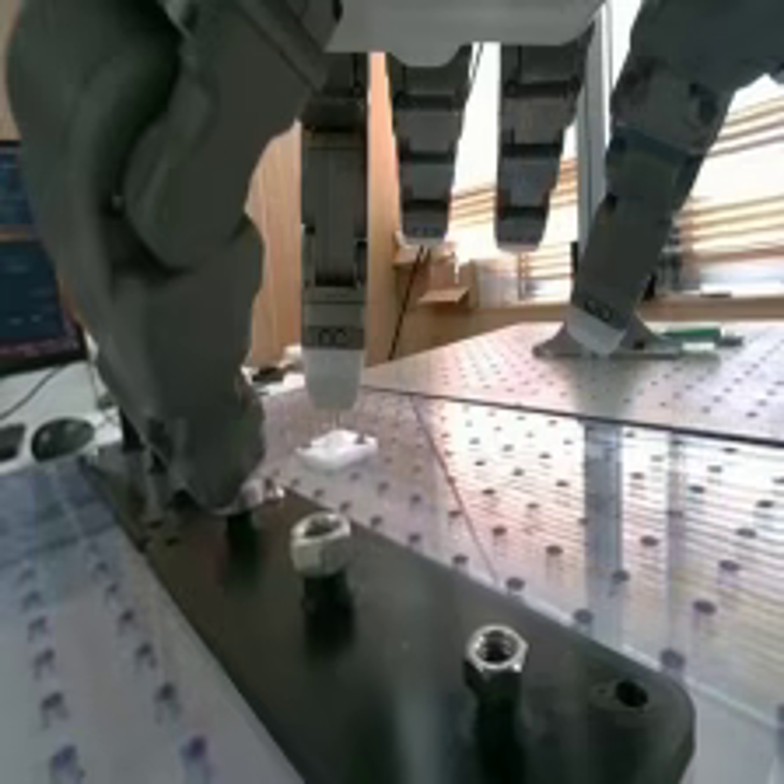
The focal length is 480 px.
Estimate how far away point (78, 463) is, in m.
0.350
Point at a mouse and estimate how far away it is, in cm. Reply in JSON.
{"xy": [64, 435], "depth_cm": 66.0}
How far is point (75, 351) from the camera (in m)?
0.899
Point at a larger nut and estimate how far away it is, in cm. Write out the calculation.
Location: (323, 544)
Opposite edges: (292, 544), (351, 544)
Size in pixels = 351 - 292 = 59 px
Real size ≈ 1.8 cm
Distance = focal length × real size / size in pixels = 480 × 1.8 / 59 = 14.6 cm
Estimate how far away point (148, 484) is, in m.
0.274
